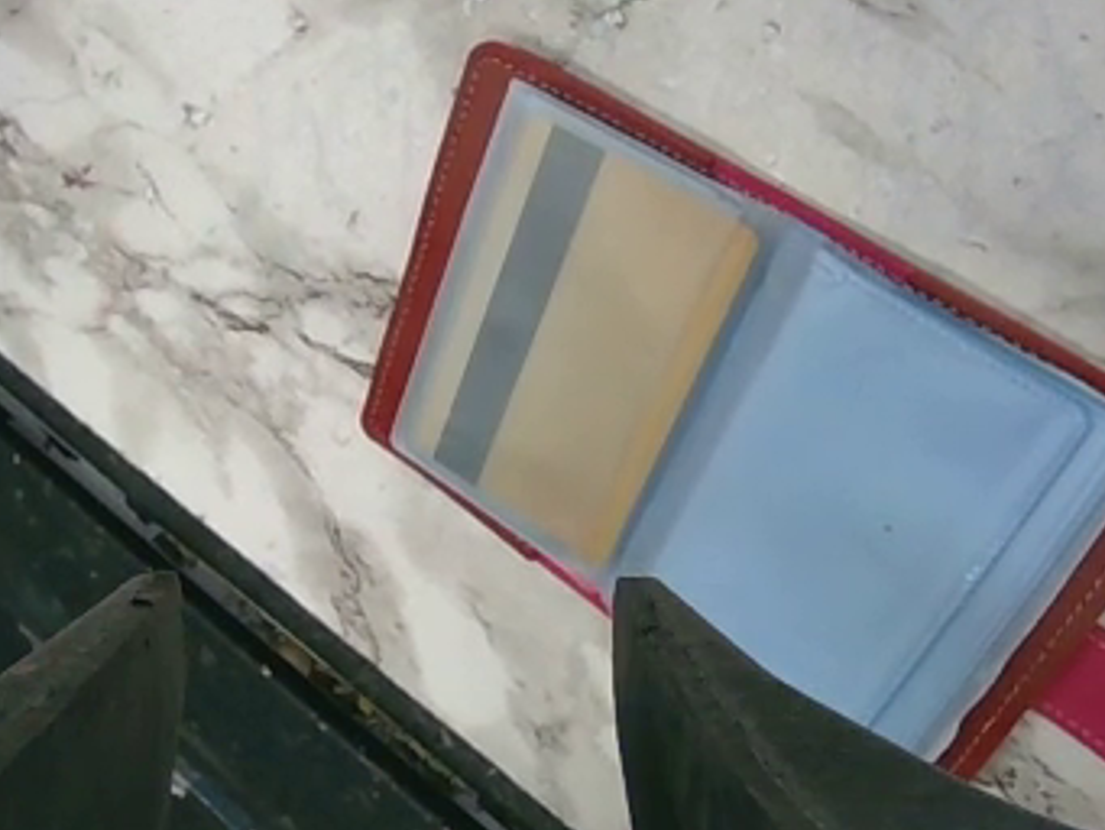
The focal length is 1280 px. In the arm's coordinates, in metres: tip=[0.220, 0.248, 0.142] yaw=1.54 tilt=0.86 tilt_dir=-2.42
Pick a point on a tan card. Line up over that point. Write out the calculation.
Tan card: pixel (581, 348)
Spot straight below the gripper: (811, 393)
Error right in the picture ≈ -0.051 m
Error up in the picture ≈ 0.002 m
Picture right, in the arm's axes = (cos(yaw), sin(yaw)) = (cos(1.54), sin(1.54)) = (0.031, 1.000)
Picture up, in the arm's axes = (-sin(yaw), cos(yaw)) = (-1.000, 0.031)
Move = error right × picture right + error up × picture up = -0.051 × (0.031, 1.000) + 0.002 × (-1.000, 0.031) = (-0.004, -0.051) m
New position = tip + move = (0.220, 0.248) + (-0.004, -0.051) = (0.216, 0.197) m
Distance to move = √((-0.004)² + (-0.051)²) = 0.051 m
Lined up before the move (within 0.02 m)? 0.051 ≥ 0.02, so no
